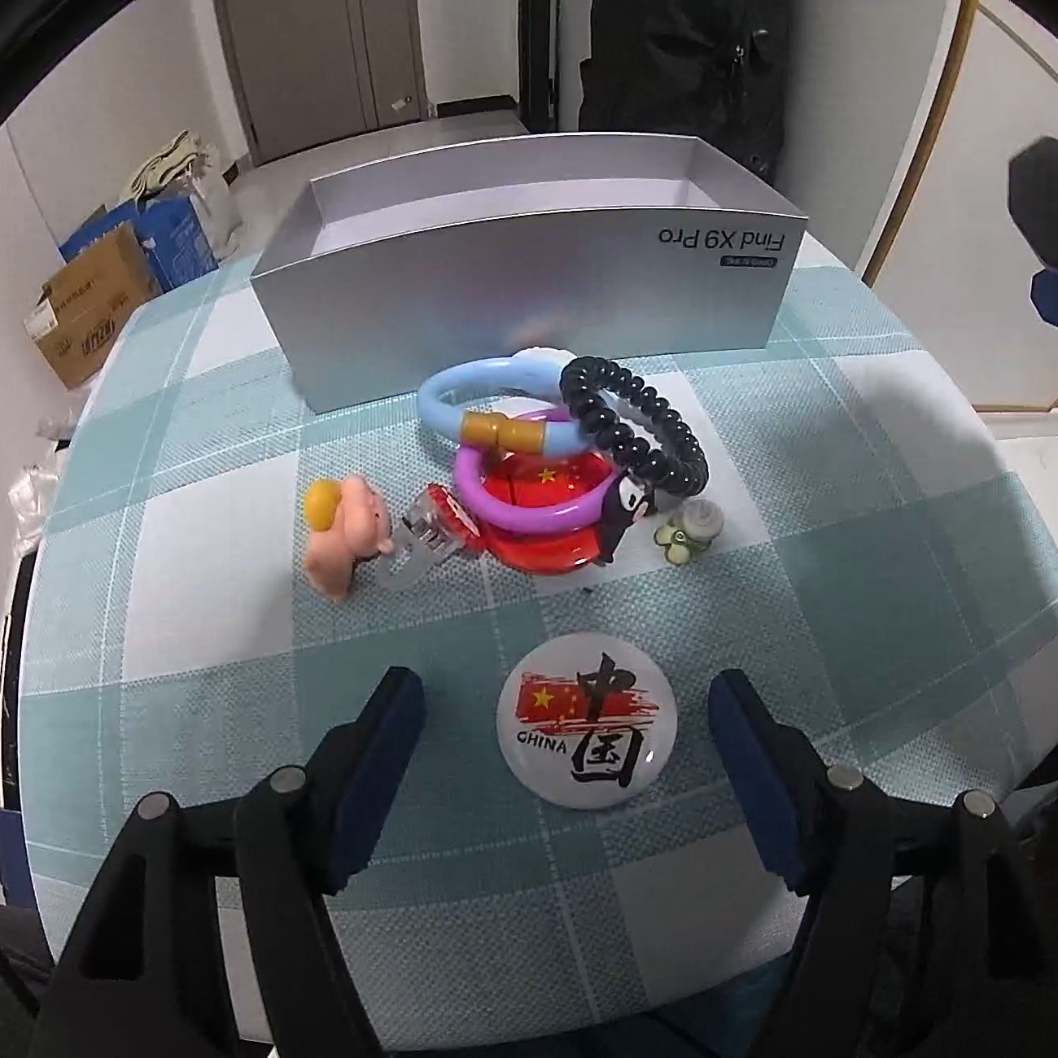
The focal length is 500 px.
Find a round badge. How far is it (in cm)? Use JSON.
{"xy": [588, 710], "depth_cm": 11.3}
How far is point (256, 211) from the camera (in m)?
1.180
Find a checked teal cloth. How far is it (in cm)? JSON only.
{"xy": [887, 585], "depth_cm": 13.5}
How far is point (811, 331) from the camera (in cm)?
19.1
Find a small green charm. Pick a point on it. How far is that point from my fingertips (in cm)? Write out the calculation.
Where the fingertips would meet: pixel (562, 686), depth ≈ 13.1 cm
Small green charm: pixel (688, 534), depth ≈ 13.3 cm
Ahead = object depth − fingertip depth = 13.3 − 13.1 = 0.2 cm
Right of the fingertips ≈ 3.4 cm
Down from the fingertips ≈ -4.0 cm
Straight-line distance = √(ahead² + right² + down²) = √(0.2² + 3.4² + (-4.0)²) = 5.3 cm
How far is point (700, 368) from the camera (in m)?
0.176
